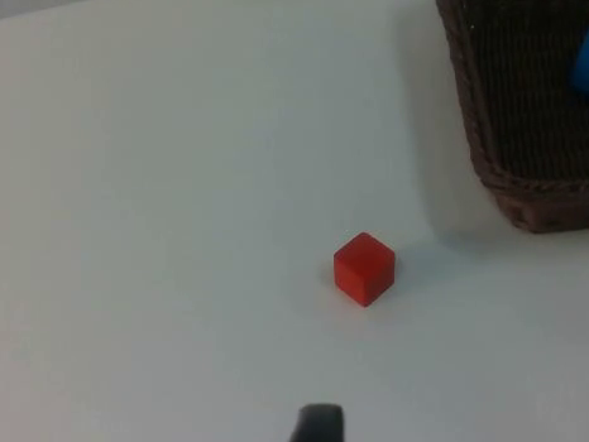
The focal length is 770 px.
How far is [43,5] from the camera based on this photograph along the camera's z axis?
71.7cm

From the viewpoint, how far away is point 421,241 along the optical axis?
0.52 m

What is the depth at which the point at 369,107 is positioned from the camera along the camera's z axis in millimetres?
614

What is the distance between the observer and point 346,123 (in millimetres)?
603

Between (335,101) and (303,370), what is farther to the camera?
(335,101)

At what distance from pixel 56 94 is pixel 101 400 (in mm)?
295

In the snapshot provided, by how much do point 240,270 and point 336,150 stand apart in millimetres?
131

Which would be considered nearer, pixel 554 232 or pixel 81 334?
pixel 81 334

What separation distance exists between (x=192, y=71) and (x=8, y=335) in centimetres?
27.6

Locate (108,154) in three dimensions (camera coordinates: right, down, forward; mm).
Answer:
(-140, -50, 591)

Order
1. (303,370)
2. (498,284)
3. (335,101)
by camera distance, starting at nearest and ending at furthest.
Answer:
(303,370), (498,284), (335,101)

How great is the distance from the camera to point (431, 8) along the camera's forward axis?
702 millimetres

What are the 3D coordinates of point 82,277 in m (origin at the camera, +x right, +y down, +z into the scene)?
(-0.138, 0.037, 0.512)

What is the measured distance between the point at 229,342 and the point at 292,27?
332 millimetres

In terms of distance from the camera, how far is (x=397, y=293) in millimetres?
491

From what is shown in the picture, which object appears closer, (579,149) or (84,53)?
(579,149)

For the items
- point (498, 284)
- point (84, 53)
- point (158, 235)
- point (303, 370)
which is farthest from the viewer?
point (84, 53)

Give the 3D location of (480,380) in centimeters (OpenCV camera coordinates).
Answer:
(10.8, 9.3, 44.6)

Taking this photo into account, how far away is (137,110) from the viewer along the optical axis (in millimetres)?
625

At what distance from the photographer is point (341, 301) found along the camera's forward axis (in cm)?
48.9

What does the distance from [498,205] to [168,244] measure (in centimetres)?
22.8

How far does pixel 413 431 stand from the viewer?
42.7 cm

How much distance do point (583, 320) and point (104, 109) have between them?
392mm
